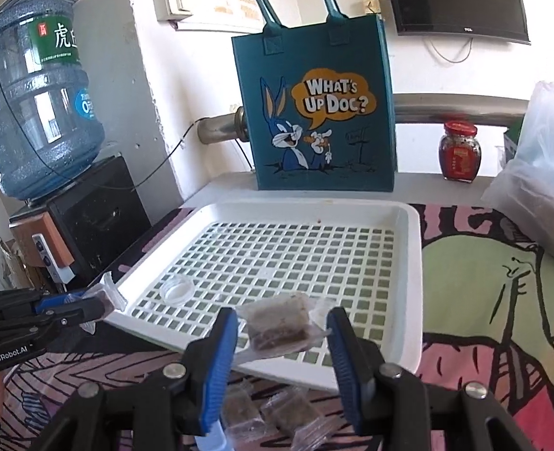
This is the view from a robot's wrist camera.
The Euclidean distance from the point at [208, 301] to the light blue scoop at [217, 443] measures 159 millimetres.
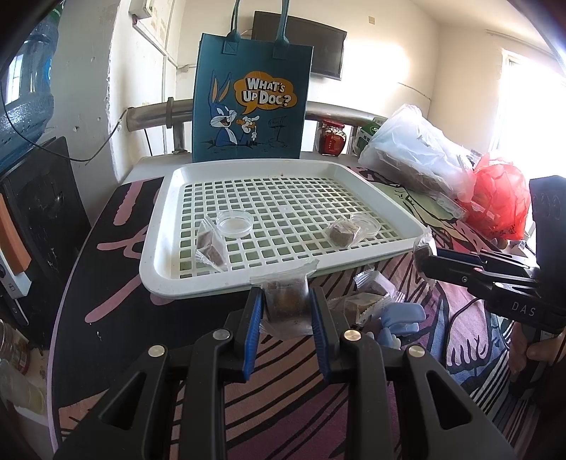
The Euclidean distance from the white perforated plastic tray at [184, 280] to the point at [363, 321] measures 132 millimetres.
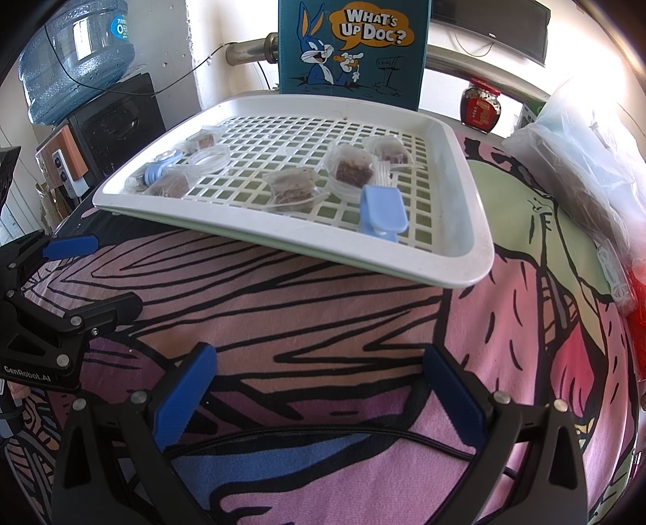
The Euclidean distance from the point at [498, 265] to the point at [249, 407] measures 180 millimetres.
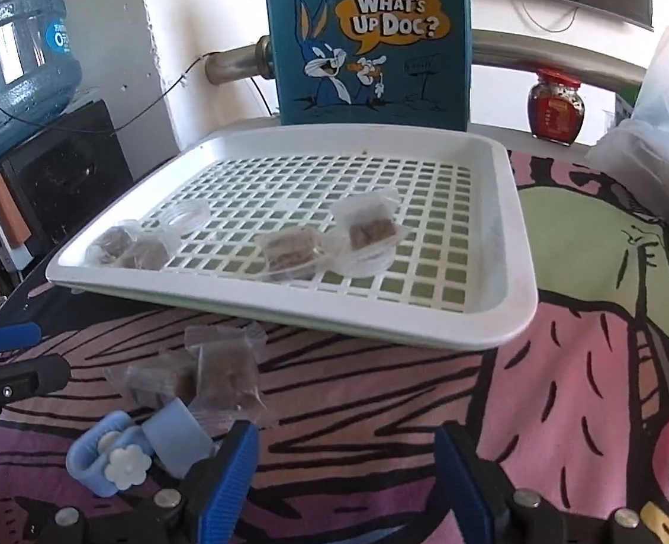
The Euclidean distance from the counter at [617, 406] to the blue clip at [115, 459] measures 218 millimetres.
